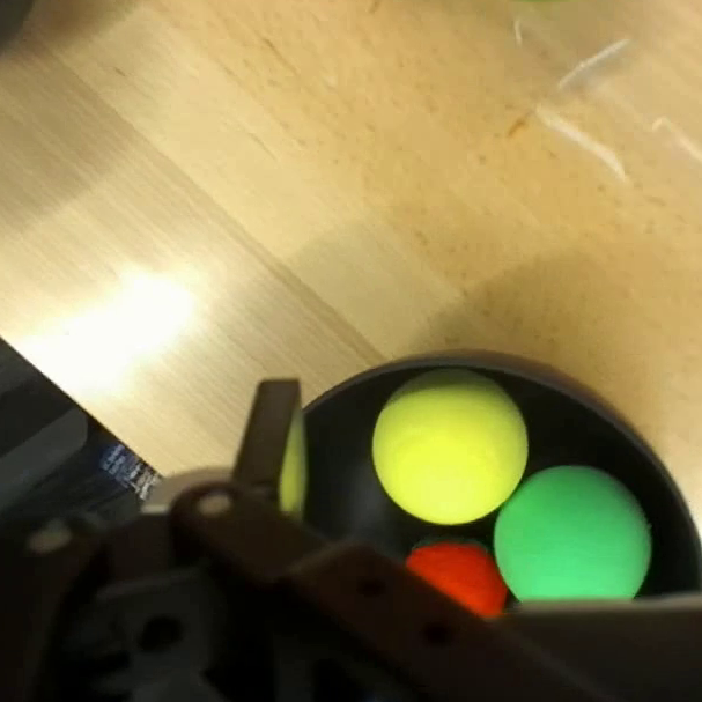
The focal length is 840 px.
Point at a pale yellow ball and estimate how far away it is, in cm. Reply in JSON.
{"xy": [450, 448], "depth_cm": 30.0}
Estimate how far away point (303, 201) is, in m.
0.341
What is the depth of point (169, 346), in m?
0.377
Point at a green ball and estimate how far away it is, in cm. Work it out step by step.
Location: (575, 534)
Endpoints: (494, 534), (650, 531)
Size in pixels = √((650 − 494)² + (534 − 531)²) = 156 px
Actual size ≈ 5.8 cm
Depth = focal length × actual size ÷ size in pixels = 840 × 5.8 ÷ 156 = 31.2 cm
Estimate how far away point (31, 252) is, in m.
0.374
